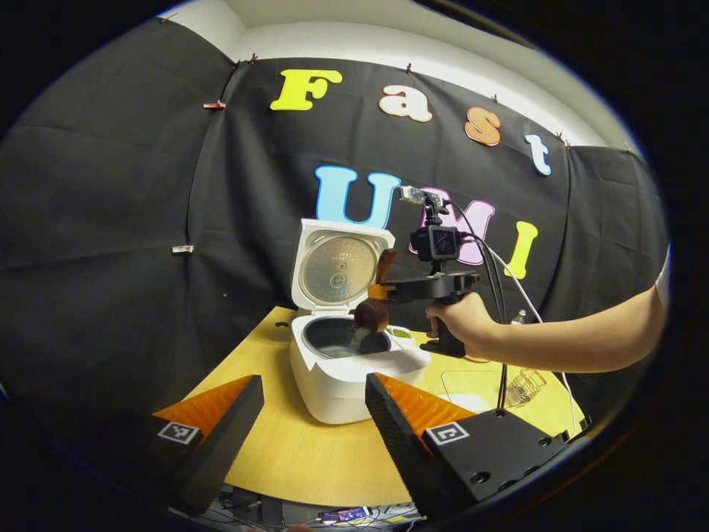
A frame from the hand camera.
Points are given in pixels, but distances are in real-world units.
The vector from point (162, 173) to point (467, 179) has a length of 120 cm.
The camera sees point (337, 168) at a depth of 86 cm.
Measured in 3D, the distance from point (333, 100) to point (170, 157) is 71 cm.
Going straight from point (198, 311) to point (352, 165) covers 99 cm.
